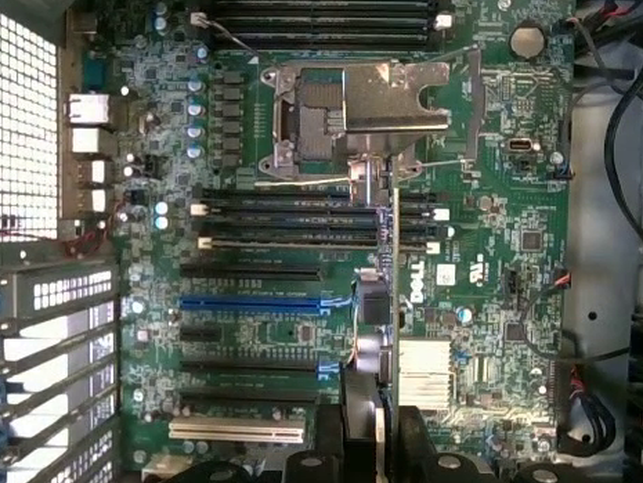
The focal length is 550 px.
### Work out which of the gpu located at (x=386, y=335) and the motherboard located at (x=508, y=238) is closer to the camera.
The gpu

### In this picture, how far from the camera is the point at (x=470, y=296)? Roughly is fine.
0.34 meters

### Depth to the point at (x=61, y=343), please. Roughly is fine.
0.29 meters

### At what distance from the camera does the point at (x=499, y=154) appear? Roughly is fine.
0.34 meters

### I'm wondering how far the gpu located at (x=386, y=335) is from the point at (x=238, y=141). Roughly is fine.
0.22 meters

